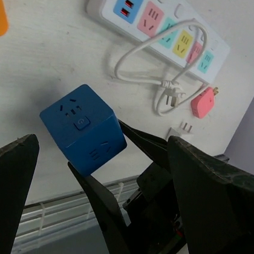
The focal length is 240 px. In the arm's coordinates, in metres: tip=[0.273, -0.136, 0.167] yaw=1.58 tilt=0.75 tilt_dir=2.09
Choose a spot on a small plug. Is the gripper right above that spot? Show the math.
Small plug: pixel (203, 101)
Going straight down, the gripper lands at: (16, 71)
Offset right in the picture ≈ 0.358 m
Offset up in the picture ≈ -0.145 m
Picture right, in the arm's axes = (cos(yaw), sin(yaw)) = (cos(1.58), sin(1.58)) = (-0.009, 1.000)
Picture up, in the arm's axes = (-sin(yaw), cos(yaw)) = (-1.000, -0.009)
Move = offset right * picture right + offset up * picture up = 0.358 * (-0.009, 1.000) + (-0.145) * (-1.000, -0.009) = (0.142, 0.359) m
Target = tip + move = (0.273, -0.136) + (0.142, 0.359) = (0.415, 0.223) m
Length of the move = sqrt(0.142^2 + 0.359^2) = 0.386 m
Lined up (within 0.02 m)? 0.386 >= 0.02, so no
